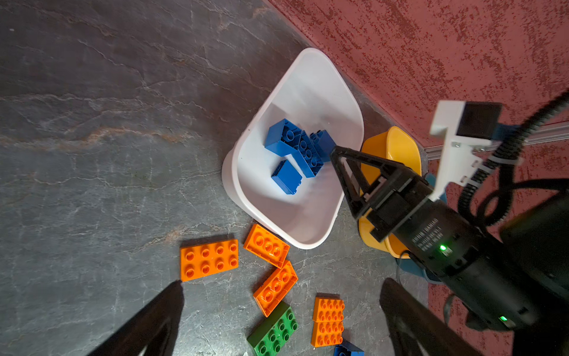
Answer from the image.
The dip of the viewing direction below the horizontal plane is 52 deg.
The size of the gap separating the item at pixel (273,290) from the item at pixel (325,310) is 2.5 in.
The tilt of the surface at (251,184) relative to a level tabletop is 1 deg.
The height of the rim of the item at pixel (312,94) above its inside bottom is 2.5 in.
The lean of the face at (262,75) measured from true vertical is 90 deg.
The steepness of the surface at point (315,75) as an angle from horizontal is 82 deg.
